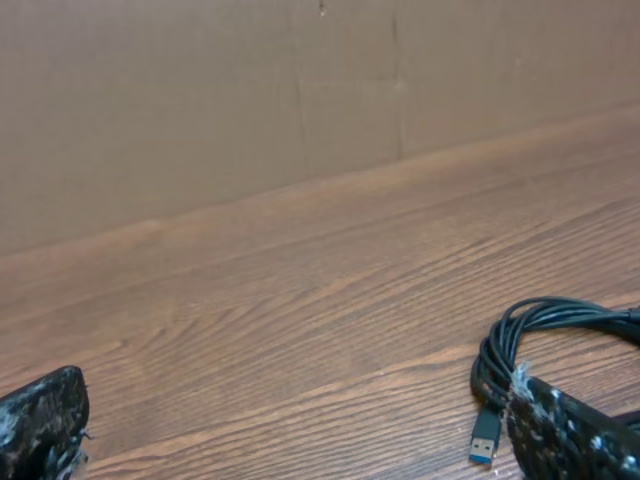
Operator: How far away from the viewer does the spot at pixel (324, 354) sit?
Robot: 34.0 cm
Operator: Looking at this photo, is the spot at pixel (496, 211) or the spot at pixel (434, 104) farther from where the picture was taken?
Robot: the spot at pixel (434, 104)
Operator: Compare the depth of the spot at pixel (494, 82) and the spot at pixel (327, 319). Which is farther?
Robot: the spot at pixel (494, 82)
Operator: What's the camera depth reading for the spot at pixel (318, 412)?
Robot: 29.4 cm
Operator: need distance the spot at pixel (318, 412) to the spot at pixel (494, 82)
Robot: 57.7 cm
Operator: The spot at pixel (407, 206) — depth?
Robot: 53.4 cm
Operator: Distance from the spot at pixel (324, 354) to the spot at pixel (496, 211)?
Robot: 27.9 cm
